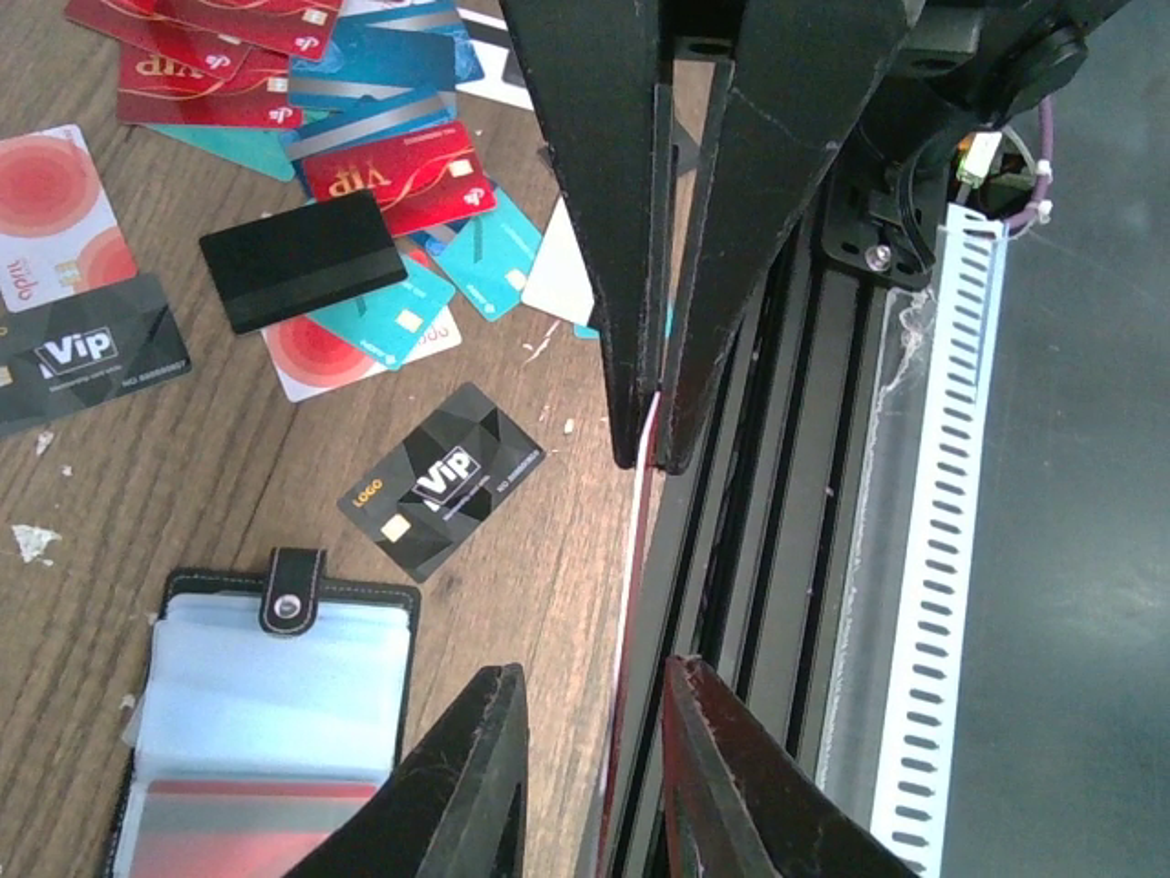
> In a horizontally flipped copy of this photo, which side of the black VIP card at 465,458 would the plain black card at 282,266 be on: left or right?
right
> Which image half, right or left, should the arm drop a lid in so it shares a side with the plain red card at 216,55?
left
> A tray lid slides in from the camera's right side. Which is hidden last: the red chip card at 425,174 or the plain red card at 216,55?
the plain red card
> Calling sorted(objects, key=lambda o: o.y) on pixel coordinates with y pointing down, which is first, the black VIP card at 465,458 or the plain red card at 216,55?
the plain red card
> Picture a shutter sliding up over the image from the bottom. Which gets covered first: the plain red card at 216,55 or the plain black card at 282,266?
the plain black card
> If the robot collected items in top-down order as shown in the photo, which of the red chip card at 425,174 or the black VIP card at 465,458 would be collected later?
the black VIP card
